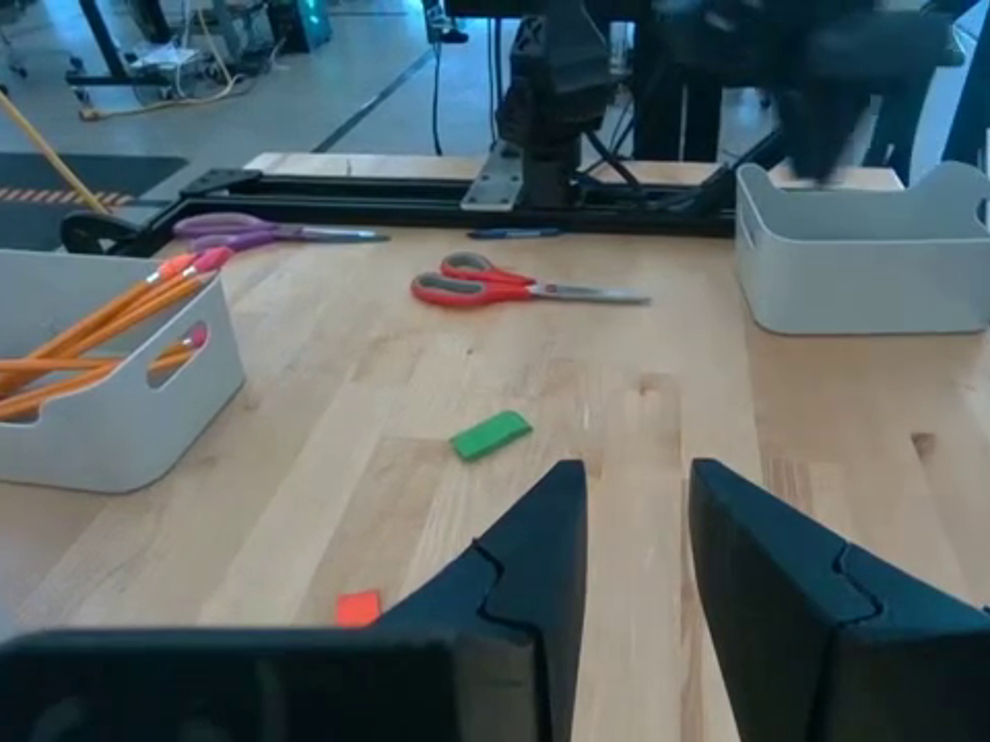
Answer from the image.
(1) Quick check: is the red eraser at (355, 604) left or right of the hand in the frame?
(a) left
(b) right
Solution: a
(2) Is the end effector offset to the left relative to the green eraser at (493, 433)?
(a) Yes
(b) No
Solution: b
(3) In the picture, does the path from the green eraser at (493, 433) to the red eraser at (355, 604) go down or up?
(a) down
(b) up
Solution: a
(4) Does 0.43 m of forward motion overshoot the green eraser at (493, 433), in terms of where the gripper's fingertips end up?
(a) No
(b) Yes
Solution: b
